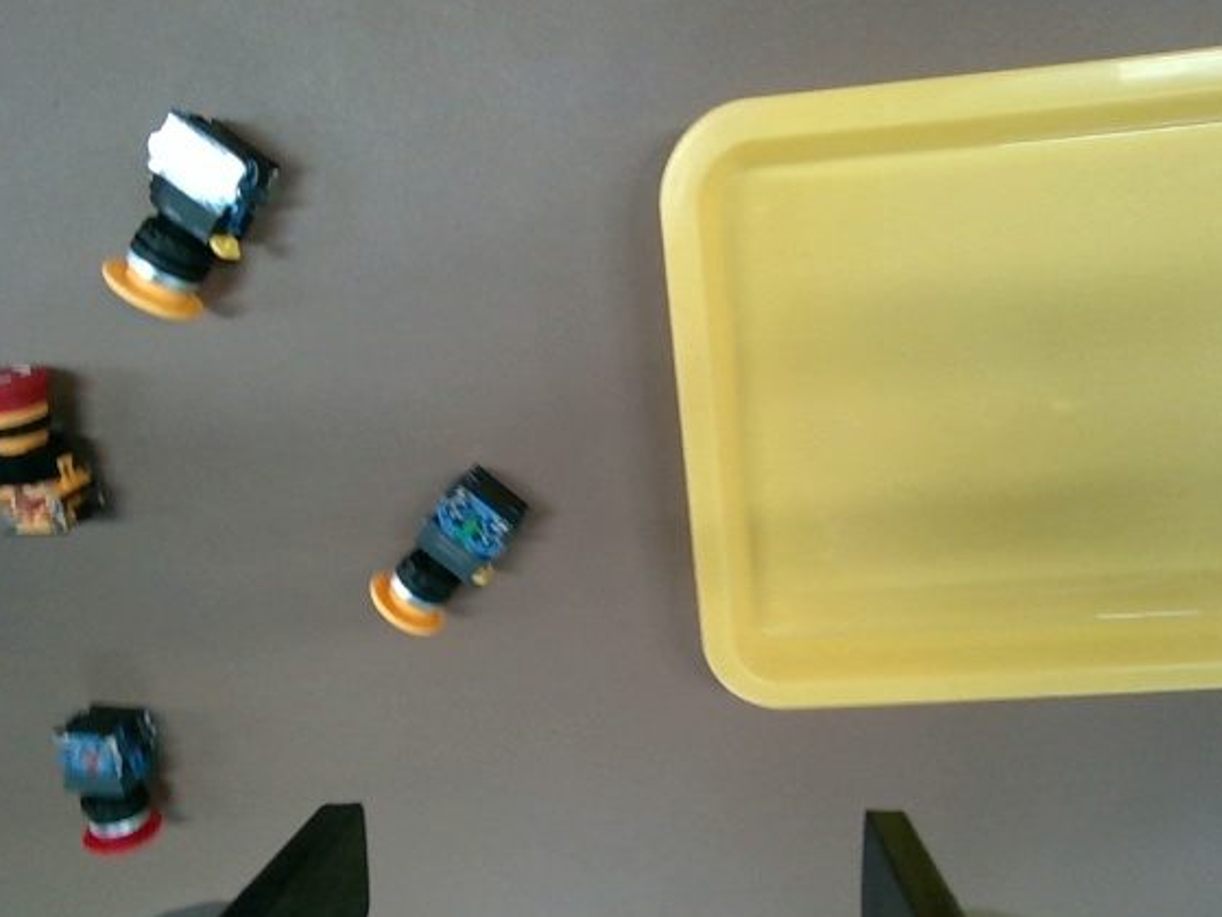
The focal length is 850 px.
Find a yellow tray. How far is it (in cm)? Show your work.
Position in the image: (1022, 389)
Edge pixels: (1013, 73), (1045, 694)
Size in pixels = √((1045 - 1013)² + (694 - 73)²) = 622 px
Physical size ≈ 26.4 cm
Depth = focal length · physical size / size in pixels = 850 · 26.4 / 622 = 36.1 cm
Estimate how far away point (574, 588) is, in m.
0.416
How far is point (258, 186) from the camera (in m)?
0.340
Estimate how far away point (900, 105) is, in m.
0.310
